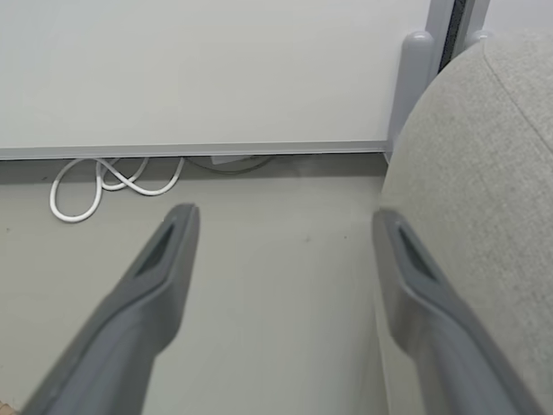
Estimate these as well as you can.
How far off is pixel <411, 74> from whoever took this picture in millimeters? Leave out the unit. 581
How long would a straight line from pixel <179, 125> to pixel <352, 230> be in millimeters? Leave out the unit. 288
Length of the straight line joining pixel <411, 74> and pixel <111, 113> in millimeters? Leave out the unit. 415
I'm checking: pixel <179, 125> further than 280 mm from the camera? Yes
